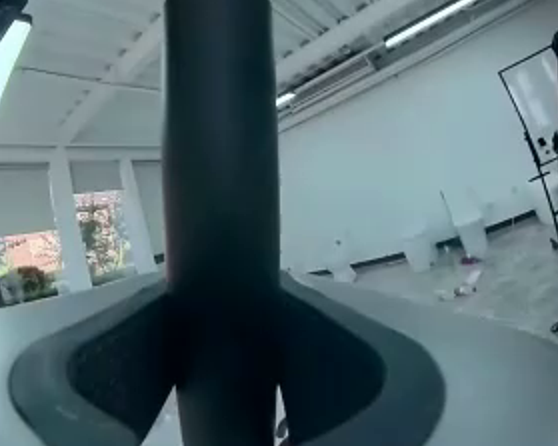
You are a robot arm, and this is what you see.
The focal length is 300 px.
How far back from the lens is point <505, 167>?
351.2 cm
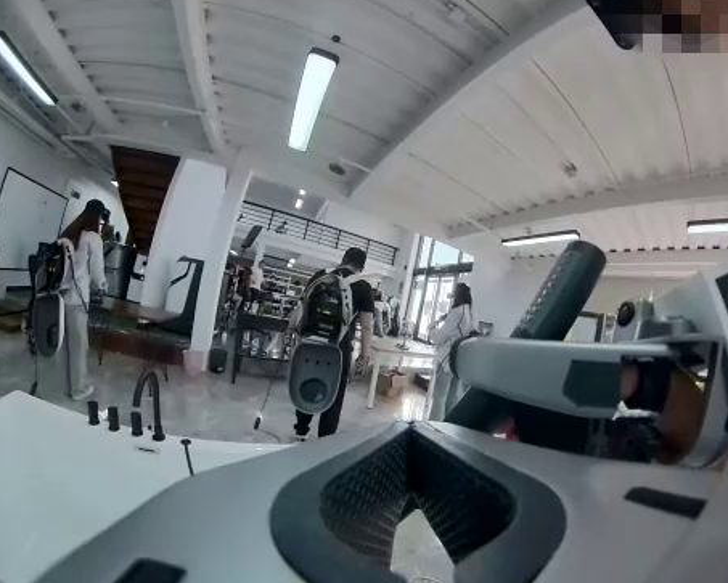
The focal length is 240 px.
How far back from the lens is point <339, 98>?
180.9 cm
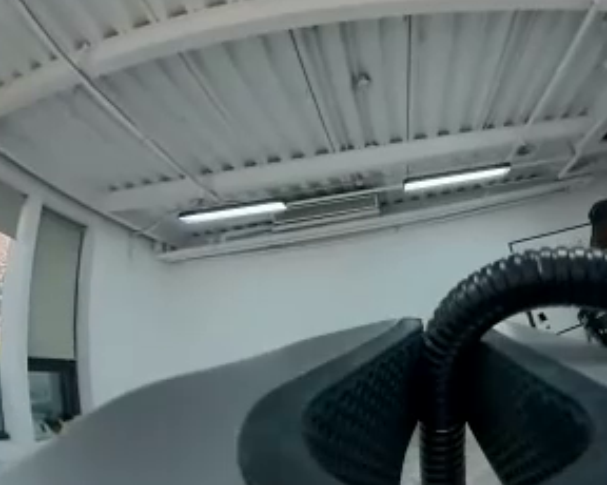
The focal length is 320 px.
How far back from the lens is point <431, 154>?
273.8 cm
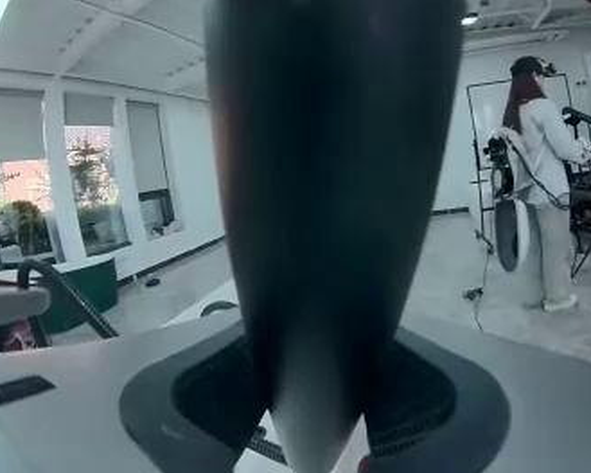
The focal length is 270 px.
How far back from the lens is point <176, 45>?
264.8 cm
